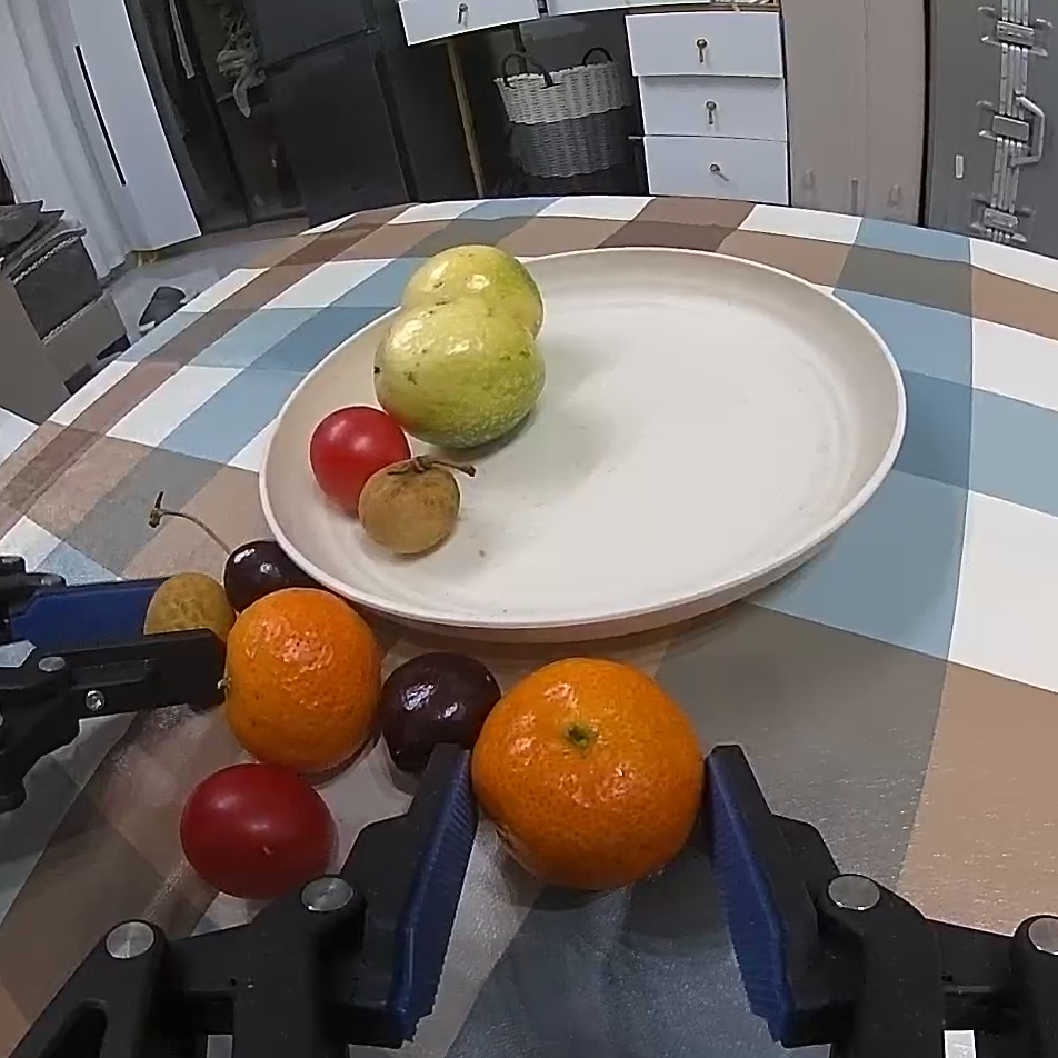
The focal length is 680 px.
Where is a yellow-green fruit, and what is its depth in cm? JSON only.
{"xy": [489, 273], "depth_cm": 26.2}
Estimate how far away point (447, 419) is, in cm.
23.2
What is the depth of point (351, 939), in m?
0.07
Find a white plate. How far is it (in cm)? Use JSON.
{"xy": [718, 413], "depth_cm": 25.8}
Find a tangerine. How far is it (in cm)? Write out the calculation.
Position in the image: (588, 760)
Edges: (531, 674), (652, 872)
Size in the image = sqrt((652 - 531)^2 + (872 - 674)^2) = 232 px
Actual size ≈ 4.6 cm
Distance = focal length * actual size / size in the image = 680 * 4.6 / 232 = 13.5 cm
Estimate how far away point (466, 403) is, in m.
0.23
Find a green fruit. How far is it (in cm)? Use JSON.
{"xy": [458, 369], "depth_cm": 22.2}
